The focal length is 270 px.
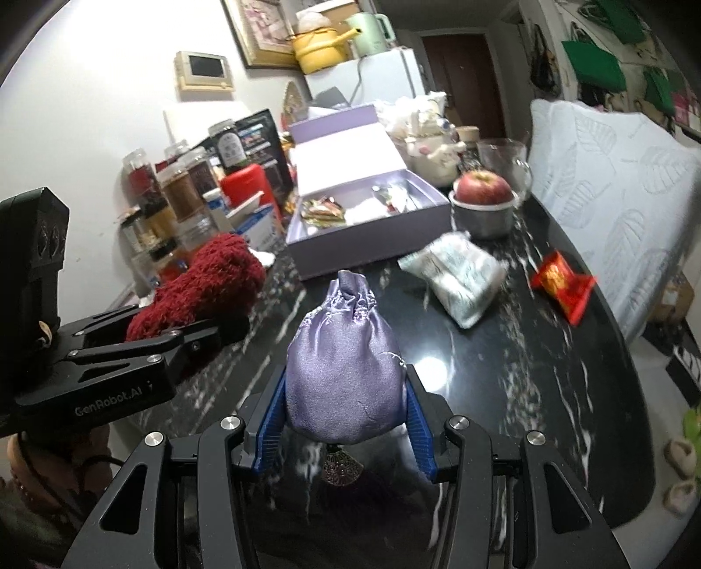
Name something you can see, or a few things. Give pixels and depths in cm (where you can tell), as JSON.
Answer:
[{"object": "glass mug", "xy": [503, 161]}, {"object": "red snack packet", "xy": [562, 282], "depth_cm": 19.5}, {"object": "metal bowl", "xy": [484, 211], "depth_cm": 28.7}, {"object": "patterned white cloth pack", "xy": [460, 273], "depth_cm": 23.8}, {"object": "lilac satin drawstring pouch", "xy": [344, 363], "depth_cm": 10.1}]

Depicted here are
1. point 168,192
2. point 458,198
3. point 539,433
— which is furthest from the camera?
point 168,192

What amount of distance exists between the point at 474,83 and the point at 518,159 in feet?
12.32

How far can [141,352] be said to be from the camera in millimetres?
97

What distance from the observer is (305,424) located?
0.09 metres

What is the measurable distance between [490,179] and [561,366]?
0.25 meters

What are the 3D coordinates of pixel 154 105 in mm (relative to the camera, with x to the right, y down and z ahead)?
(-484, -493, 420)

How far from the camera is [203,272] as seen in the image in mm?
139

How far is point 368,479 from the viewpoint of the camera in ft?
0.50

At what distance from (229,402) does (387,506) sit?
17.7 centimetres

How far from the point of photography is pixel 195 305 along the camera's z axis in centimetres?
12.9

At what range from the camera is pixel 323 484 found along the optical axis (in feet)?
0.52

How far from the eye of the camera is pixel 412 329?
0.816 ft

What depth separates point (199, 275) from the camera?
0.14m

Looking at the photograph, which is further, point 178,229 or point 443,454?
point 178,229

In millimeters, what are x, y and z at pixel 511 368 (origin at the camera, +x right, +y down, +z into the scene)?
(135, 56, 183)

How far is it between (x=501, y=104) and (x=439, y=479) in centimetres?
417.8

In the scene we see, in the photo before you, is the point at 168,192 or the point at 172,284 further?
the point at 168,192
